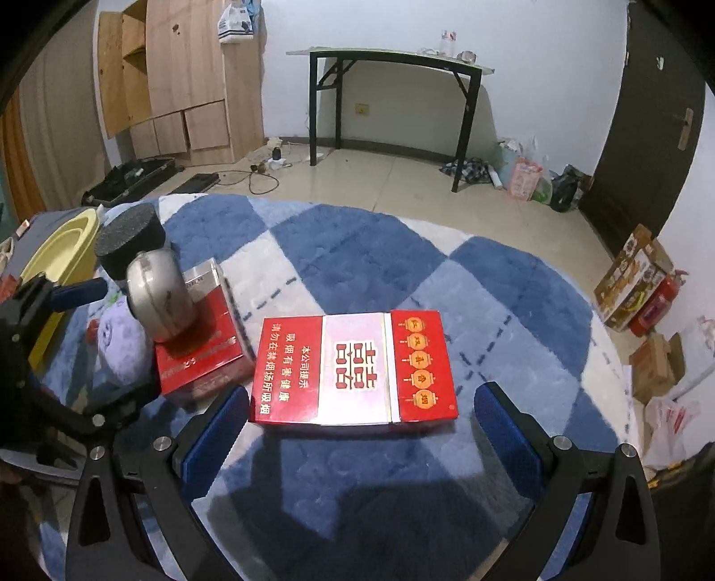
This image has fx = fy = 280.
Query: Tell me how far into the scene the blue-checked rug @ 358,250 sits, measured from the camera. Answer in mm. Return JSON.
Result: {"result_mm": 205}
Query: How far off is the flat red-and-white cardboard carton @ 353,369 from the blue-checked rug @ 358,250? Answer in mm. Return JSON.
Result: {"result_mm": 108}
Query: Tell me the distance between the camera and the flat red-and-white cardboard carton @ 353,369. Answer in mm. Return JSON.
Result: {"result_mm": 123}
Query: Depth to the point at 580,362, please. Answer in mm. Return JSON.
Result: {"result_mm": 142}
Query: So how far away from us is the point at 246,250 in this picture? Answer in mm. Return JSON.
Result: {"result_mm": 208}
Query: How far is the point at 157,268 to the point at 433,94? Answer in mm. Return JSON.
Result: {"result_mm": 1784}
